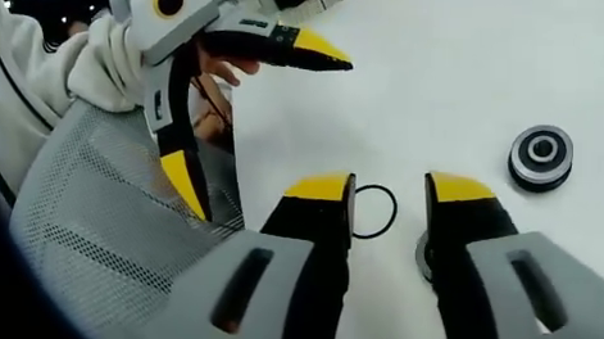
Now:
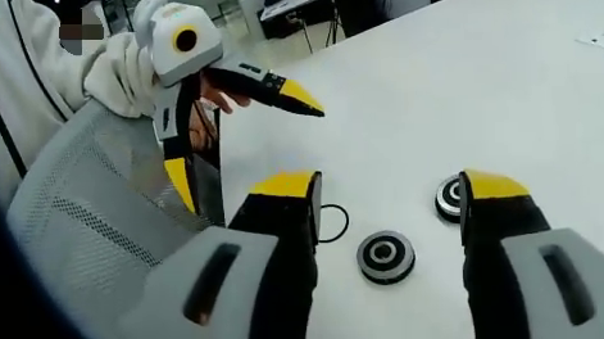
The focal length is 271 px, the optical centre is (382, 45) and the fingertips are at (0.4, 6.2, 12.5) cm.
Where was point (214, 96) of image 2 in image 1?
[217, 68]
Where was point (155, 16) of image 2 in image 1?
out of view
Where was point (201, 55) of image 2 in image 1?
[192, 18]
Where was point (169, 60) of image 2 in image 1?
[154, 31]
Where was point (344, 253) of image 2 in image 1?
[393, 250]
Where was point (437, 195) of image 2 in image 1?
[512, 157]
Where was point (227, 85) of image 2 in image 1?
[229, 50]
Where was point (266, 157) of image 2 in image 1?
[287, 128]
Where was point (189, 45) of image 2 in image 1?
[175, 7]
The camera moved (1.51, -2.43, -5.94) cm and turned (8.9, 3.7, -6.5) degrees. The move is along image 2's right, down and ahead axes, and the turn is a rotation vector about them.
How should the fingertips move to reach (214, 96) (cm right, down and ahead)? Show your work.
In image 1: (217, 68)
Lens distortion: too large to triangulate
Depth ≈ 28.7 cm
Right of the camera ≈ -20.8 cm
Down from the camera ≈ 6.4 cm
Offset = (right, down, depth) - fingertips = (-20.8, 6.4, 28.7) - (0.4, 6.2, 12.5) = (-21.2, 0.2, 16.2) cm
Would closing now pinch that exact spot? no
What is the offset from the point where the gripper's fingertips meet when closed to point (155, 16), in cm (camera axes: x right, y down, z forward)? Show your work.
In image 1: out of view, so can't triangulate
Depth ≈ 18.3 cm
Right of the camera ≈ -20.8 cm
Down from the camera ≈ -2.7 cm
Offset = (right, down, depth) - fingertips = (-20.8, -2.7, 18.3) - (0.4, 6.2, 12.5) = (-21.2, -8.9, 5.8) cm
Would closing now pinch that exact spot? no
